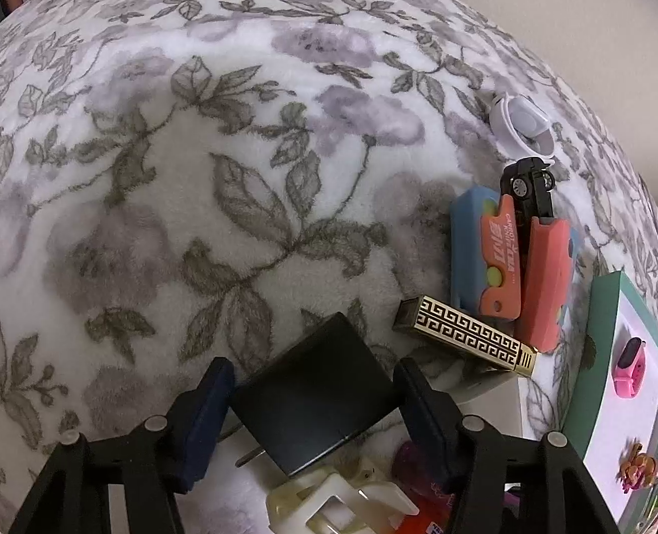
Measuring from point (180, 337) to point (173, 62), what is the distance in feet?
0.569

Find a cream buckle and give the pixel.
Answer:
[337,507]

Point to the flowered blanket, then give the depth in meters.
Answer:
(161, 191), 0.129 meters

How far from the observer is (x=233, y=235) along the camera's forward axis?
0.132 metres

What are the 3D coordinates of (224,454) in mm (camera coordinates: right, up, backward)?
(-43, -78, -107)

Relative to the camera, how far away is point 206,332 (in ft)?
0.391

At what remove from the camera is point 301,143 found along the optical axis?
15.2 cm

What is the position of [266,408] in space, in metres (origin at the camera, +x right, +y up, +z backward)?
(-0.022, -0.049, -0.099)

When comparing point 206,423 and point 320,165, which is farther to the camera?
point 320,165

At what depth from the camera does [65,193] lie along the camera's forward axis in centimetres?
11.7

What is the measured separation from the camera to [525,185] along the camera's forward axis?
0.142 meters

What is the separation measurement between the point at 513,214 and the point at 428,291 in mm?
67

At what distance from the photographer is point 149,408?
0.344 ft

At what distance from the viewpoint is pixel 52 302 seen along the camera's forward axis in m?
0.103

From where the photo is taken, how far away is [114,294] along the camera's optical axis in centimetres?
11.3

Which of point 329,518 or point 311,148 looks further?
point 311,148

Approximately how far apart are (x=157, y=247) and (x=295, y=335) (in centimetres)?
7.3

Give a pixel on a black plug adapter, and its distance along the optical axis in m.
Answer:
(318,394), 0.101 m

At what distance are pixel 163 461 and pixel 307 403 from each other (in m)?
0.054

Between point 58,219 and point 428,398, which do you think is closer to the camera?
point 428,398
